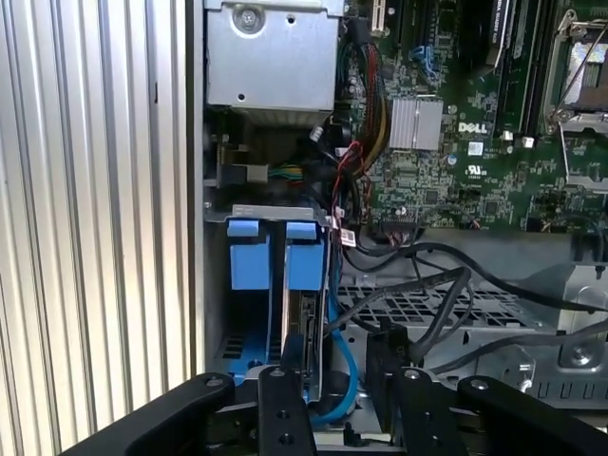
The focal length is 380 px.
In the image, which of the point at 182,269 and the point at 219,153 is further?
the point at 182,269

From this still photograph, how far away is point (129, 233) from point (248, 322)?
143 mm

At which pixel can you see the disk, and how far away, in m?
[302,327], 0.224 m

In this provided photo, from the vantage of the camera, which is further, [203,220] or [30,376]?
[30,376]

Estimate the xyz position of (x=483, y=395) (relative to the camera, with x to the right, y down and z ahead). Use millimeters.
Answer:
(47, 43, 98)

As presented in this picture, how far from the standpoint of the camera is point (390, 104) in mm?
322

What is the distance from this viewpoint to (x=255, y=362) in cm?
25.9

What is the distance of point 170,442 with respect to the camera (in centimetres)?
8.9

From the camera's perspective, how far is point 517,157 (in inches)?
13.40

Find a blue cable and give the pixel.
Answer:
[352, 373]

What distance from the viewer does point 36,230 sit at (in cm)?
34.7

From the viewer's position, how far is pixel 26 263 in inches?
13.86

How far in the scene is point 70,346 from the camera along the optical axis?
1.213 ft

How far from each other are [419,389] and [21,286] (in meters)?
0.40

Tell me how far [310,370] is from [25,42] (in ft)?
1.17

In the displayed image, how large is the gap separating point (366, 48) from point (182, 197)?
20.6 centimetres

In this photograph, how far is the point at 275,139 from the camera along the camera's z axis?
328 millimetres

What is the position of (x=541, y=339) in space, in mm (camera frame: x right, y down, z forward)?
(161, 72, 251)

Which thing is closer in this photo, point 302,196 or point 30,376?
point 302,196
